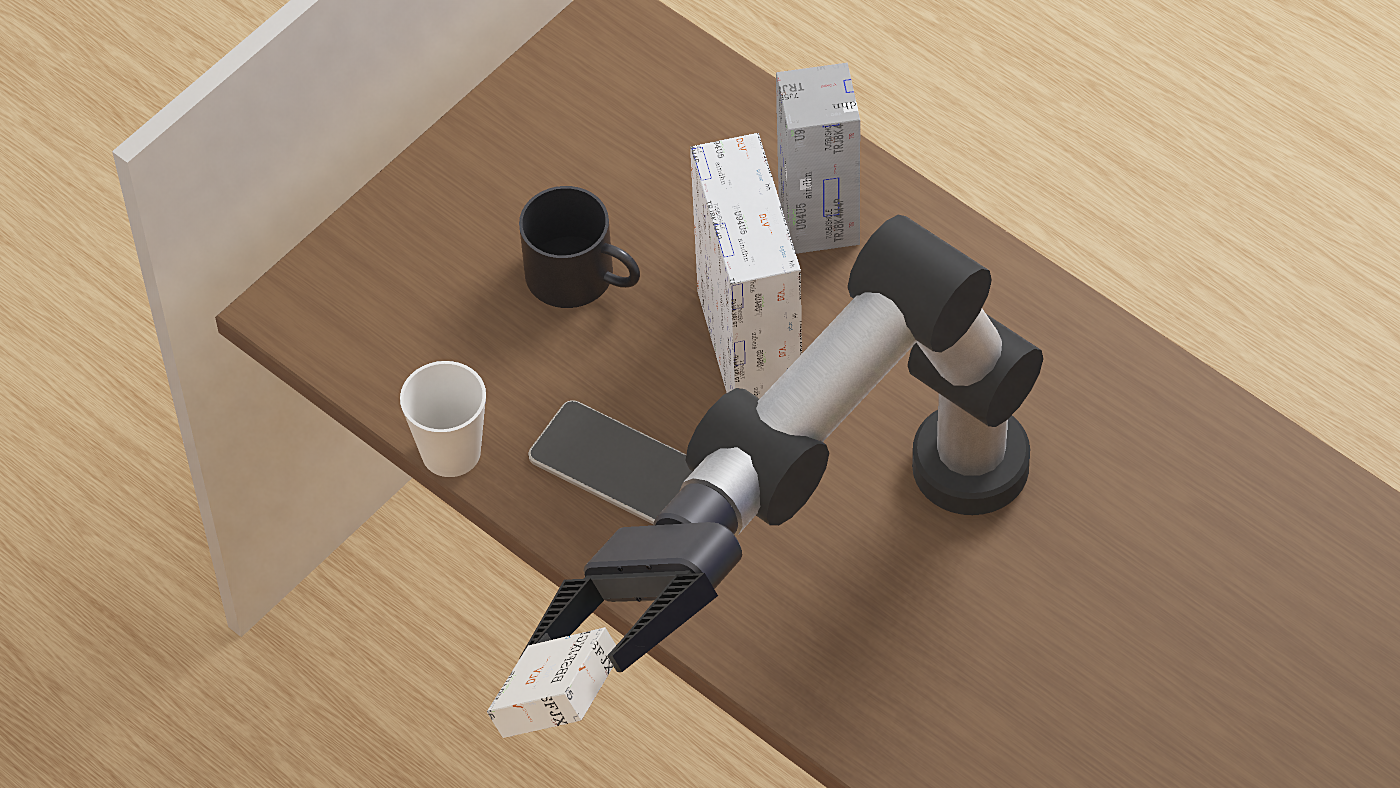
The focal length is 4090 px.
Tell me how far it is between the mug at x=570, y=248 and the phone at x=610, y=460. Measure in m. Just the number.

0.25

Guess how far the phone at x=610, y=460 is from the lens. Measure in m. Just the number.

3.73

How far does the point at x=754, y=363 sit from the box at x=819, y=157 (m)? Just the number.

0.21

depth of the point at x=754, y=363
Measure in m. Just the number.

3.68

